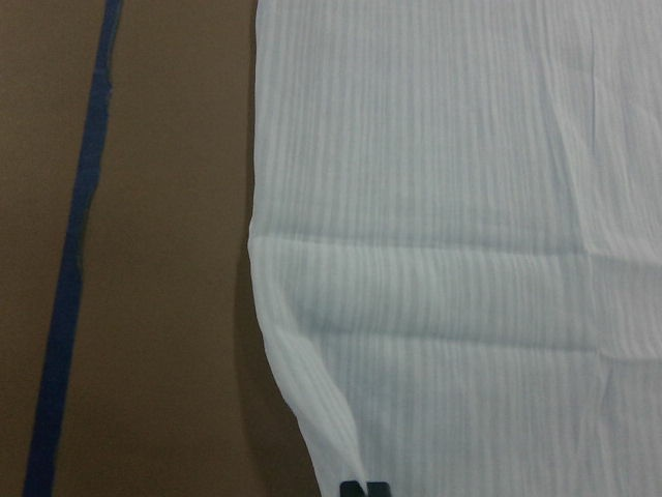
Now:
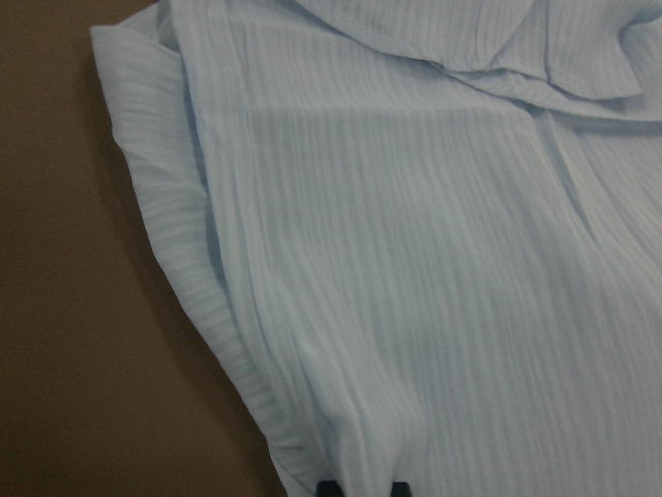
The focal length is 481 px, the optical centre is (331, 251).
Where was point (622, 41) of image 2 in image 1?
out of view
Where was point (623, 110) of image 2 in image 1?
out of view
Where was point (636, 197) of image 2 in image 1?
out of view
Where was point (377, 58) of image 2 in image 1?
out of view
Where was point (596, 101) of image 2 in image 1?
out of view
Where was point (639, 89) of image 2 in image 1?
out of view
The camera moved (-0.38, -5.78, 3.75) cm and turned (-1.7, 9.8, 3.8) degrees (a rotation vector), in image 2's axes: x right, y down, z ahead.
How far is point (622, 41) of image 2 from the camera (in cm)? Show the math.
In image 1: out of view, so can't triangulate
Estimated depth ~ 26.0 cm
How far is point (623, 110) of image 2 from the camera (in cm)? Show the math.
In image 1: out of view, so can't triangulate
Estimated depth ~ 24.4 cm
